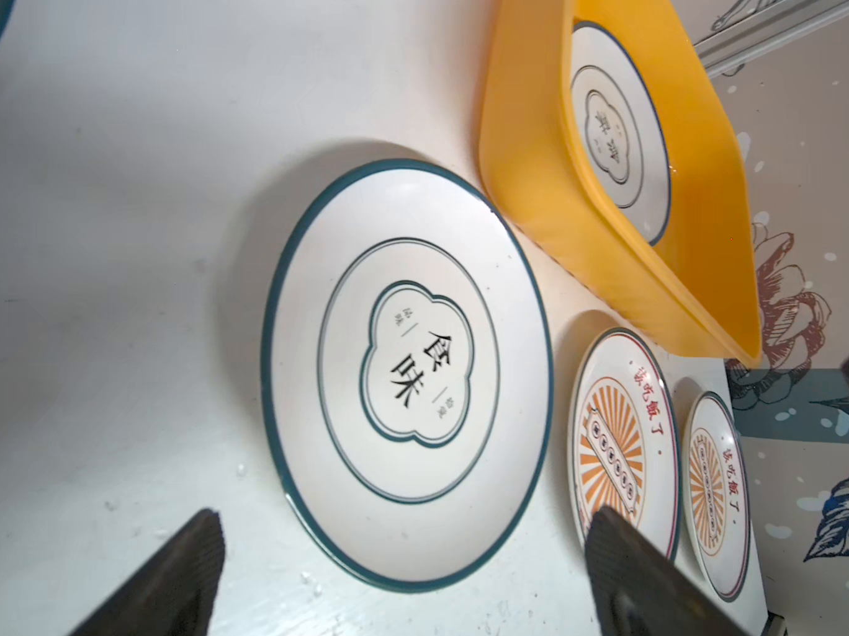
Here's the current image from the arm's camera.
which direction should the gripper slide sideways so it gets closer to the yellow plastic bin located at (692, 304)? right
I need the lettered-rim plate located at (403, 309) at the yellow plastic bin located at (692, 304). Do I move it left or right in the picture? right
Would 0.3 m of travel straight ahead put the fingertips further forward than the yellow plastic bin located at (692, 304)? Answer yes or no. yes
